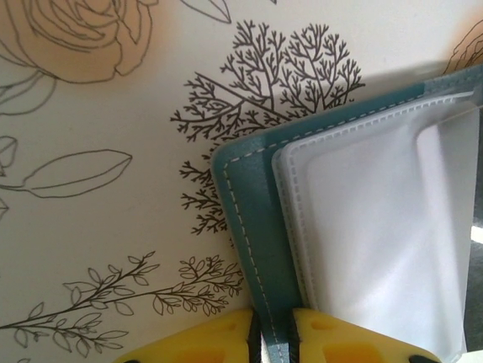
**lateral offset of the card holder at 376,189 from the gripper fingers? Use a full sentence.**
To line the gripper up with the card holder at 376,189, it needs to move 2.6 cm right.

**Find the distance between the card holder at 376,189 and the camera. Use a full sentence.**
The card holder at 376,189 lies at roughly 8.4 cm from the camera.

**To point directly at the card holder at 376,189, which way does the arm need to shift in the wrist camera view, upward or downward? Use a full sentence.**
To aim directly at the card holder at 376,189, the end effector must shift, in its own camera frame, up.

